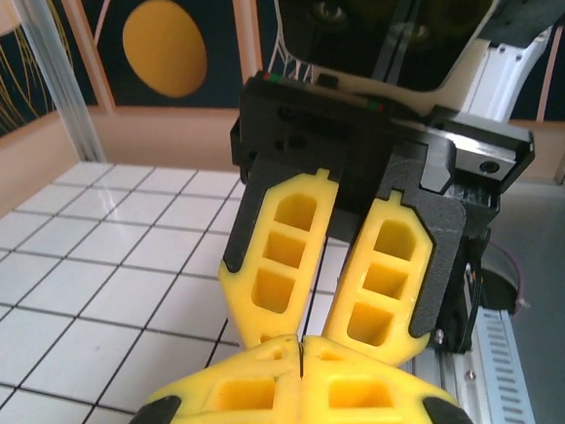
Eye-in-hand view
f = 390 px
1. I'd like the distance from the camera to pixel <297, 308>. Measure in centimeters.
Roughly 10.4cm.
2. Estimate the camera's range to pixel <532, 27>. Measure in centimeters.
Roughly 8.0cm.
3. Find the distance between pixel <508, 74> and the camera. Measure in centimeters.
Roughly 38.2cm.
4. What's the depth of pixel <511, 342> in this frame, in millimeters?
Roughly 429mm.
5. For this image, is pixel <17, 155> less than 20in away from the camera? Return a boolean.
False
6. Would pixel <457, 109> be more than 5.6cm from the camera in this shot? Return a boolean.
True
